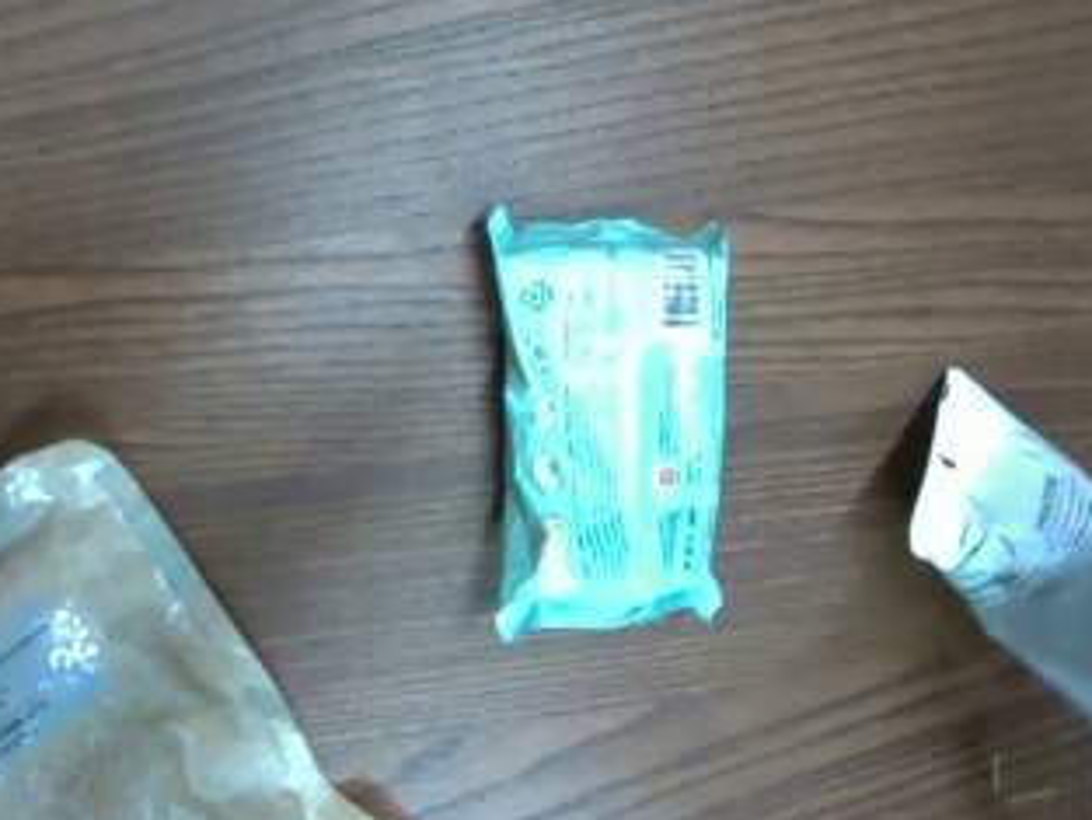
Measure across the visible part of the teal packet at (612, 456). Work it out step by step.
Actual span ~ 12.5 cm
Opposite edges: (606, 222), (617, 626)
Apparent span = sqrt((617 - 606)**2 + (626 - 222)**2) = 404 px
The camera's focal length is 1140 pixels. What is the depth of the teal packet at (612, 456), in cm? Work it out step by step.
Distance = focal length * actual span / apparent span = 1140 * 12.5 / 404 = 35.3 cm
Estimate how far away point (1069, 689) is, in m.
0.368
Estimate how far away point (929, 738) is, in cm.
40.4
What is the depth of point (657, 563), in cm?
35.0
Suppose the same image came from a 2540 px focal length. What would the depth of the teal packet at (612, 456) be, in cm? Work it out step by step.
Distance = focal length * actual span / apparent span = 2540 * 12.5 / 404 = 78.6 cm
